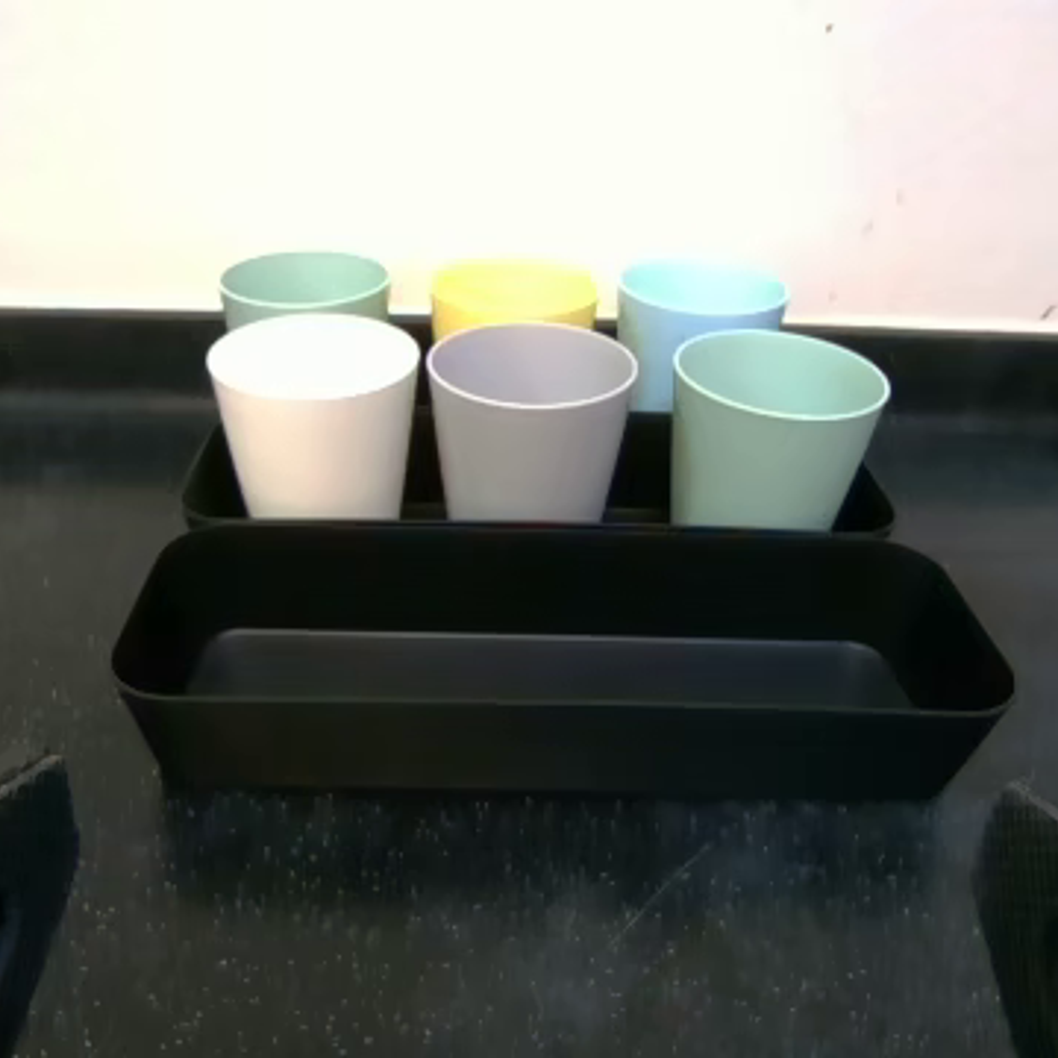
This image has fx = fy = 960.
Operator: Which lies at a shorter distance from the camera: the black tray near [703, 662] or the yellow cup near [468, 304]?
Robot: The black tray
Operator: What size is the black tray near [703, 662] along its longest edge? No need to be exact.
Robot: Approx. 0.26 m
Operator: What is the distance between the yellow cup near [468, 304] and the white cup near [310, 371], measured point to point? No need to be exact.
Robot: Approx. 0.07 m
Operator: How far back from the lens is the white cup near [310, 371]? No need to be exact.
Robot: Approx. 0.36 m
